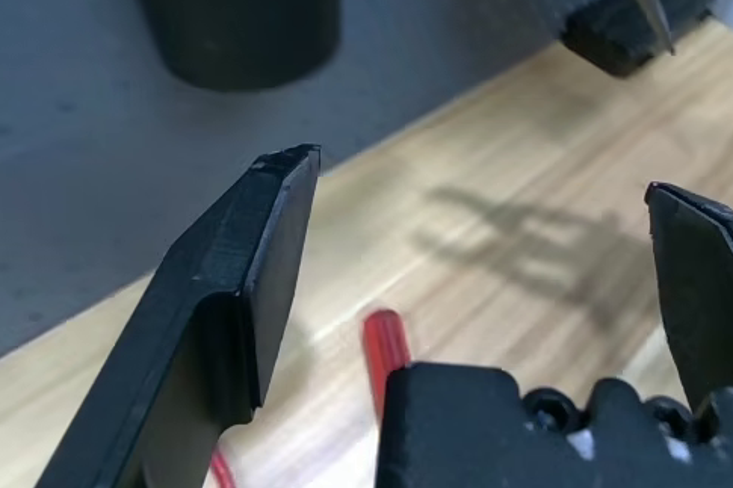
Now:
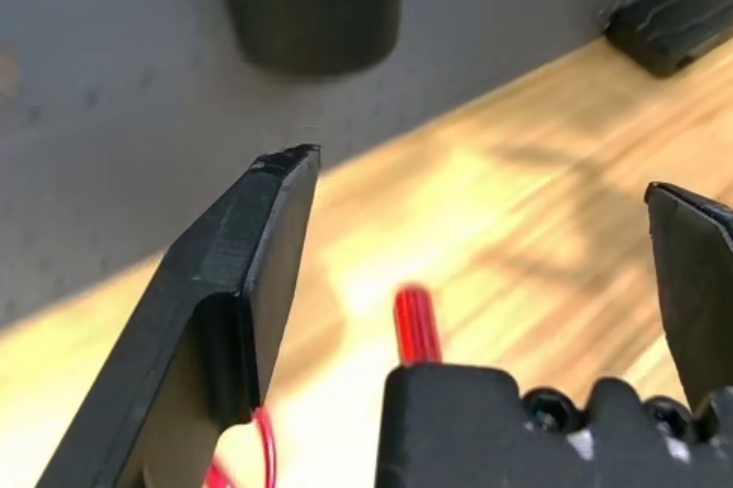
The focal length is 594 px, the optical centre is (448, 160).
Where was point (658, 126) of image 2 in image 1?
[623, 126]
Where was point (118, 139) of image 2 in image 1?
[38, 174]
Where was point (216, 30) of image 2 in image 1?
[144, 48]
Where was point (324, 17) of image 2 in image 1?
[251, 19]
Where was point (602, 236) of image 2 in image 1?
[578, 242]
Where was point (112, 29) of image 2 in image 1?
[20, 51]
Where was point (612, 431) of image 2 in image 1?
on the gripper
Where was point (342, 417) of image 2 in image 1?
[310, 461]
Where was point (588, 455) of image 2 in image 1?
on the gripper
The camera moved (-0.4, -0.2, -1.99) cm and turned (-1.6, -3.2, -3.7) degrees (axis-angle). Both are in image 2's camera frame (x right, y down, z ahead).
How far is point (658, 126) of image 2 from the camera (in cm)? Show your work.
In image 1: (623, 126)
Lens distortion: small
With the camera's turn undone = (623, 126) rotated by (1.6, 3.2, 3.7) degrees = (662, 121)
Shift in y = 121 - 126 = -5 px, too small to triangulate
Depth ≈ 51.1 cm
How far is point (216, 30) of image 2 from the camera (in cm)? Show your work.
In image 1: (144, 48)
Lens distortion: small
With the camera's turn undone = (144, 48) rotated by (1.6, 3.2, 3.7) degrees = (191, 16)
Shift in x = 191 - 216 = -25 px
Pixels from centre = 191 - 448 = -257 px
Depth = (focal length · move right - pixels from centre · move ahead) / shift = (594 · (-0.4) - (-257) · (-1.99)) / (-25) = (-237.6 - 511.43) / (-25) = -749.03 / (-25) = 30.0 cm
